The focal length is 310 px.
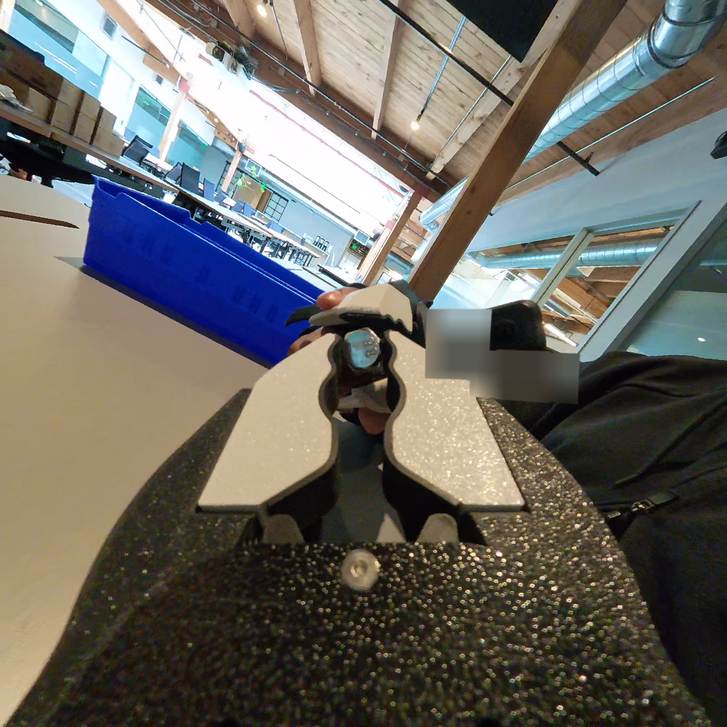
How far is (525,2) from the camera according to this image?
63.72 inches

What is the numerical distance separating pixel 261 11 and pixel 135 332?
20.408ft

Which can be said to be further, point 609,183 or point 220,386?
point 609,183

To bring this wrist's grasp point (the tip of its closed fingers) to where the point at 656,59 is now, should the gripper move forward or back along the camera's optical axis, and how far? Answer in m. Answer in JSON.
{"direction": "forward", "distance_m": 1.398}

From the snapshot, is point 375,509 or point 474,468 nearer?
point 474,468

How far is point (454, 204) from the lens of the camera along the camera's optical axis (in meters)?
1.719

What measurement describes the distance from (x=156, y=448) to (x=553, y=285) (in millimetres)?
3544

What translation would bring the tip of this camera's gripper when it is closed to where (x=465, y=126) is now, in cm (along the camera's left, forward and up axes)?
(-130.5, 375.5, 301.8)

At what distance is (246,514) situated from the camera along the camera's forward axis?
0.062 m

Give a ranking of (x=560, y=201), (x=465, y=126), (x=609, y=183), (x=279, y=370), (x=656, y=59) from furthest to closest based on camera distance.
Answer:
(x=465, y=126), (x=560, y=201), (x=609, y=183), (x=656, y=59), (x=279, y=370)

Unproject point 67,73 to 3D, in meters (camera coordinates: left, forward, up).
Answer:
(4.500, 4.639, 4.408)

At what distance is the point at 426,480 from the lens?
0.223 ft

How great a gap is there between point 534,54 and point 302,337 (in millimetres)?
3689

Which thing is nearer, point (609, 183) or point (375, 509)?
point (375, 509)

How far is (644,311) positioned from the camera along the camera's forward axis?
6.267 feet

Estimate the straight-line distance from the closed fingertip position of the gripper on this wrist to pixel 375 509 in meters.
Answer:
0.183

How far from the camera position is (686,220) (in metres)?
1.930

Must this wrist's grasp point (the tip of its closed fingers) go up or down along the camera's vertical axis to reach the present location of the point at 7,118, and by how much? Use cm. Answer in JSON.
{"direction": "up", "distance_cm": 110.4}

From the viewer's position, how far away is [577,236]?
2895mm

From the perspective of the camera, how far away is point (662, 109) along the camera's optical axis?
100.85 inches

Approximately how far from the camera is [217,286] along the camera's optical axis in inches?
15.02

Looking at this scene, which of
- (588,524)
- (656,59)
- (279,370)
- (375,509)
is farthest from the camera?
(656,59)

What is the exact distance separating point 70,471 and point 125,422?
1.92 inches

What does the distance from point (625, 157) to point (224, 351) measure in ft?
13.196

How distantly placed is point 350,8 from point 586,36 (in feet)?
10.745

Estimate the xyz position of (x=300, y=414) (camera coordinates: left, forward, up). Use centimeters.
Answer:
(1.8, 8.6, -1.4)

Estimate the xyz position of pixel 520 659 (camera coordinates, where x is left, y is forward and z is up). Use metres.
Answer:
(-0.021, 0.041, -0.040)
